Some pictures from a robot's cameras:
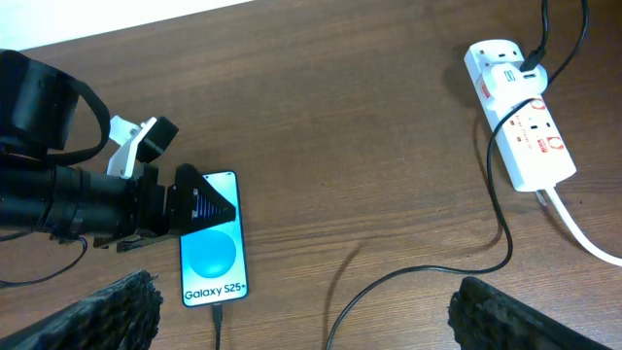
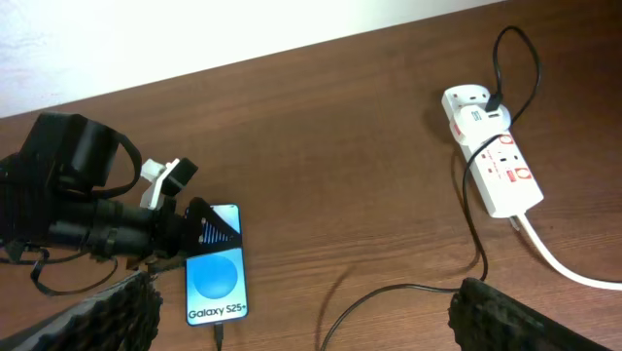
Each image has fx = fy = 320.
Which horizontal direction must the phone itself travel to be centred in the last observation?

Right.

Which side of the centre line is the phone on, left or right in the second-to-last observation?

Left.

